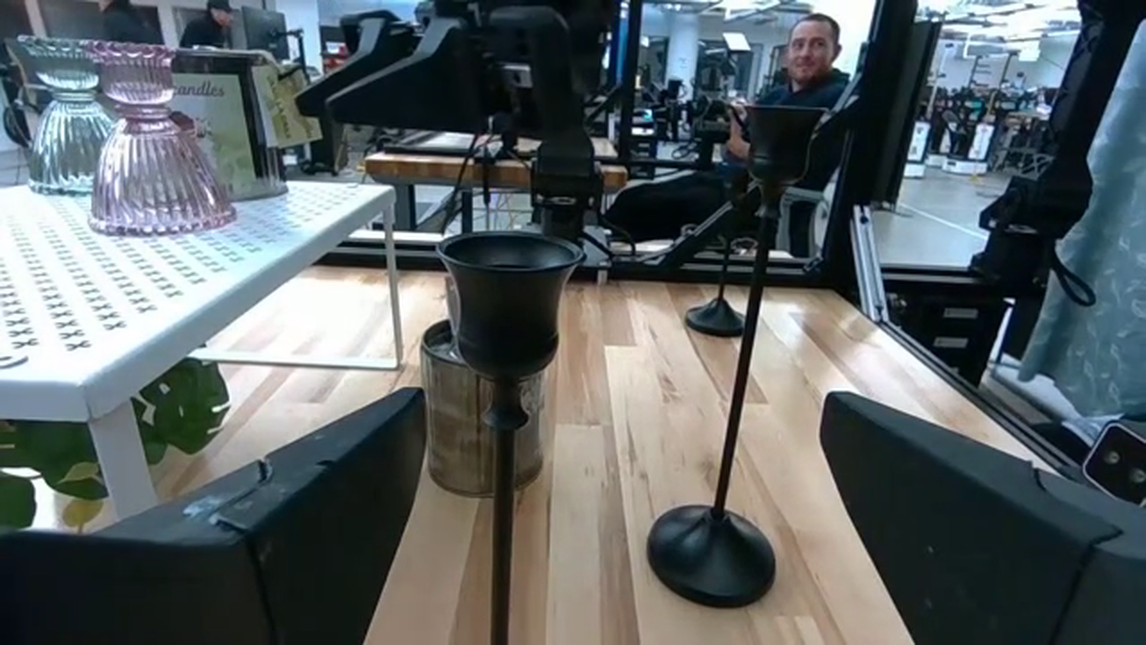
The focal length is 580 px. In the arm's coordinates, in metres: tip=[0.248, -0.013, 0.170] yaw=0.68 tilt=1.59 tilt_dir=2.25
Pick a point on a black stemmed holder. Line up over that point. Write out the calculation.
Black stemmed holder: pixel (509, 305)
Going straight down, the gripper lands: below the image
Offset right in the image ≈ -0.025 m
Offset up in the image ≈ 0.022 m
Image right, in the arm's axes = (cos(yaw), sin(yaw)) = (cos(0.68), sin(0.68)) = (0.778, 0.629)
Image up, in the arm's axes = (-sin(yaw), cos(yaw)) = (-0.629, 0.778)
Move = offset right * image right + offset up * image up = -0.025 * (0.778, 0.629) + 0.022 * (-0.629, 0.778) = (-0.033, 0.001) m
Target = tip + move = (0.248, -0.013) + (-0.033, 0.001) = (0.215, -0.012) m
Distance to move = sqrt((-0.033)^2 + 0.001^2) = 0.033 m
Lined up before moving (within 0.02 m)? 0.033 >= 0.02, so no
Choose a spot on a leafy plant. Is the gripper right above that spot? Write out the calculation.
Leafy plant: pixel (183, 409)
Going straight down, the gripper lands: below the image
Offset right in the image ≈ -0.222 m
Offset up in the image ≈ 0.188 m
Image right, in the arm's axes = (cos(yaw), sin(yaw)) = (cos(0.68), sin(0.68)) = (0.778, 0.629)
Image up, in the arm's axes = (-sin(yaw), cos(yaw)) = (-0.629, 0.778)
Move = offset right * image right + offset up * image up = -0.222 * (0.778, 0.629) + 0.188 * (-0.629, 0.778) = (-0.291, 0.007) m
Target = tip + move = (0.248, -0.013) + (-0.291, 0.007) = (-0.043, -0.006) m
Distance to move = sqrt((-0.291)^2 + 0.007^2) = 0.291 m
Lined up (within 0.02 m)? 0.291 >= 0.02, so no
